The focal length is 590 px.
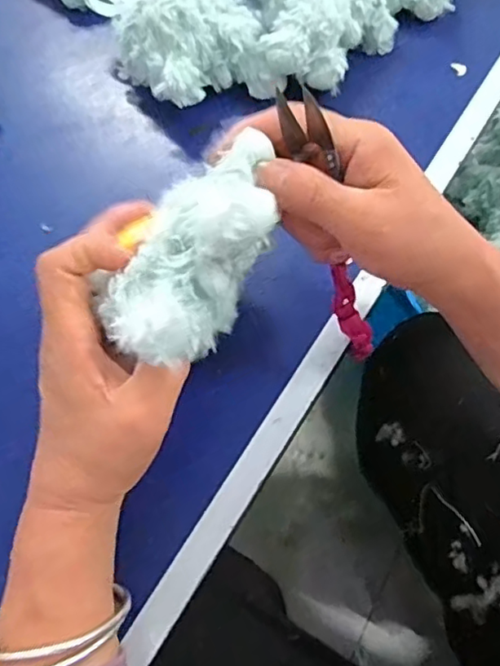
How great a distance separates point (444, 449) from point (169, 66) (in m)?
0.374

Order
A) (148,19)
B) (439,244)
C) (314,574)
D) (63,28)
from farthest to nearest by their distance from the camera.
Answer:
(314,574) → (63,28) → (148,19) → (439,244)

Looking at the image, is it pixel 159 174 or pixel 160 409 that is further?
pixel 159 174

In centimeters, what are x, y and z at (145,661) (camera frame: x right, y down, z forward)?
(-5.4, 17.3, 32.7)

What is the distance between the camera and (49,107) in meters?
0.465

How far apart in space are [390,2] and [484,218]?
480 mm

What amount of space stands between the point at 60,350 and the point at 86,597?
122mm

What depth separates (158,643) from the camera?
1.082ft

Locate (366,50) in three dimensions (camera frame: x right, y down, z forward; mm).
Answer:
(95, -231, 462)

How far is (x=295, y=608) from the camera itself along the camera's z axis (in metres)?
0.816

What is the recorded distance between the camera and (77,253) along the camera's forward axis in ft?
0.944

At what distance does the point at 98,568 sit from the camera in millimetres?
310

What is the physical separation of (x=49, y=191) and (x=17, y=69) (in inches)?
4.96

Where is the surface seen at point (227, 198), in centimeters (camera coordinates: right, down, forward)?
(-0.9, -6.0, 25.8)

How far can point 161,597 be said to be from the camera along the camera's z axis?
1.091 ft

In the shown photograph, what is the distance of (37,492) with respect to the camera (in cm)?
29.9

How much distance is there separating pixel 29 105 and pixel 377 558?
28.30 inches

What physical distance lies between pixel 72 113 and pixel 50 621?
0.354 m

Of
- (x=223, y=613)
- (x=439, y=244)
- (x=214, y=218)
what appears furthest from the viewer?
(x=223, y=613)

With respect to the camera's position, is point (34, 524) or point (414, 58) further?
point (414, 58)

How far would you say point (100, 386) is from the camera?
0.284 m

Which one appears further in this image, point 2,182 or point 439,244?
point 2,182

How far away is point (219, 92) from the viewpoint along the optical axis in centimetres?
45.0
